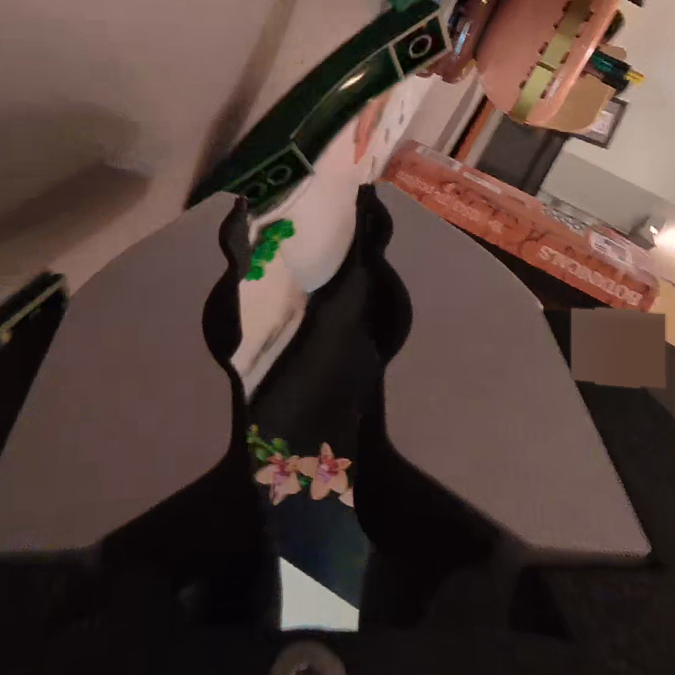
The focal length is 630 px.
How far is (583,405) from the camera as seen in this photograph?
82 mm

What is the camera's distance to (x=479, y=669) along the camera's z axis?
55 mm

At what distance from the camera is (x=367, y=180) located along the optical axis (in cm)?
34.7

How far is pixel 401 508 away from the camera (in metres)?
0.073

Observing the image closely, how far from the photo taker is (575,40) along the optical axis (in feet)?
0.830

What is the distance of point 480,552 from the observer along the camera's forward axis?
0.068 m
